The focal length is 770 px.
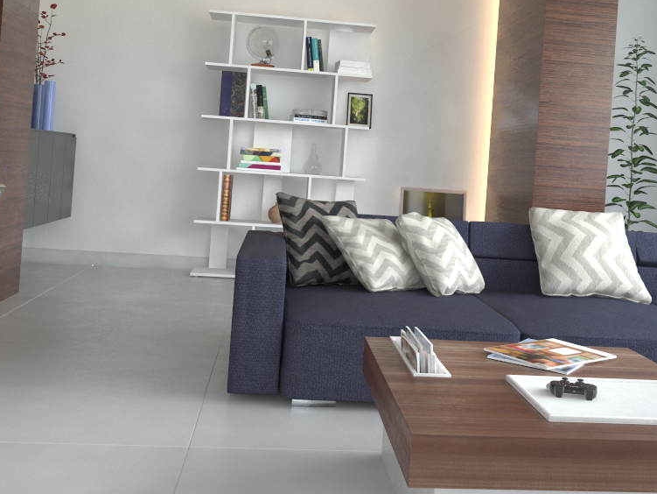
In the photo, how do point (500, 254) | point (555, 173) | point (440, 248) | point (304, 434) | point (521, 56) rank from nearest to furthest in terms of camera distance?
point (304, 434)
point (440, 248)
point (500, 254)
point (555, 173)
point (521, 56)

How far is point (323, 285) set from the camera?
133 inches

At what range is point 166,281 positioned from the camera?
511 centimetres

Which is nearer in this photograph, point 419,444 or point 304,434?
point 419,444

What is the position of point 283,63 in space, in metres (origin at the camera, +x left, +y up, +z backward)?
(0.33, 1.33, -5.53)

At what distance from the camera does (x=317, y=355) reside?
2.66m

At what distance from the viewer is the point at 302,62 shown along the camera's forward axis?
17.2 feet

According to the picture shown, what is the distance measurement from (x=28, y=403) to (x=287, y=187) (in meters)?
3.24

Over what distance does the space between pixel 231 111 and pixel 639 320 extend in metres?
3.25

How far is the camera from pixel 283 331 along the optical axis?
296cm

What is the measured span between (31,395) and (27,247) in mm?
3132

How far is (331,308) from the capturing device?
281 cm

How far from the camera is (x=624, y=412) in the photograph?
5.47 ft

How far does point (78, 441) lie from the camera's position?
2309 millimetres

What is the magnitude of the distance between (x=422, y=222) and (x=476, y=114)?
2635 millimetres

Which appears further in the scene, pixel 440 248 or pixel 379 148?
pixel 379 148

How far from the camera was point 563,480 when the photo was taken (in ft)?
4.96

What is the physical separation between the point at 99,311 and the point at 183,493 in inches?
88.2

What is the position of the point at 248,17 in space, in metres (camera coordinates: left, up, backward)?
(0.56, 1.58, -5.26)

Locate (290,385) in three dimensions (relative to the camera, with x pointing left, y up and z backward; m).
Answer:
(0.12, -0.46, -2.67)

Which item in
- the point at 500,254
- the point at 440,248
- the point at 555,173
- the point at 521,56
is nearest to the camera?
the point at 440,248

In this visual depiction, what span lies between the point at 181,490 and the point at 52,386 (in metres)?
0.97

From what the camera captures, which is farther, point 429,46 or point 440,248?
point 429,46
